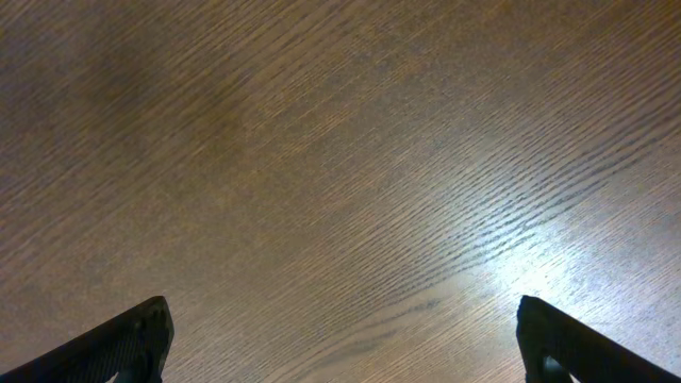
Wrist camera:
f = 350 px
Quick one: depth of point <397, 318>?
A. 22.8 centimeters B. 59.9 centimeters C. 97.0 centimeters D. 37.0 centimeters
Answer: A
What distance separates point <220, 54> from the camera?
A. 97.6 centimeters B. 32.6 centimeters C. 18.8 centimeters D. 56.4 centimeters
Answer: C
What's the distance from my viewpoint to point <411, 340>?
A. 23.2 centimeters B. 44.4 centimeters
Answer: A
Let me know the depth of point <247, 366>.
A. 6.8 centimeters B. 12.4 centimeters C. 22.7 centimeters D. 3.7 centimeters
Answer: C
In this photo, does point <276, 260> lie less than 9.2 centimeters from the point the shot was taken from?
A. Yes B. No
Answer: B
